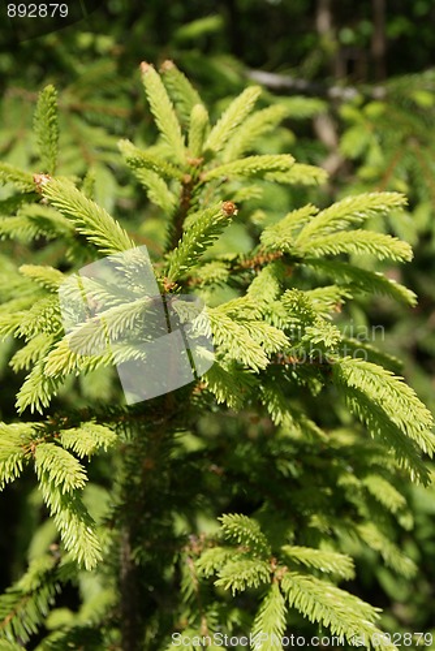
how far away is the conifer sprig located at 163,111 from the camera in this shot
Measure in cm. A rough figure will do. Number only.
53
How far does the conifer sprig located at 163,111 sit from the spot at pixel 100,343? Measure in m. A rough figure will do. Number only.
0.16
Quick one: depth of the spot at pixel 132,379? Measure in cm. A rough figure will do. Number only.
51
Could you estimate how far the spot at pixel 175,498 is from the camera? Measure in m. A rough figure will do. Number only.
0.57
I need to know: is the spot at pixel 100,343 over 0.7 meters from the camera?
No.
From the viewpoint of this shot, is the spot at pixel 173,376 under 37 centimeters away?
No.
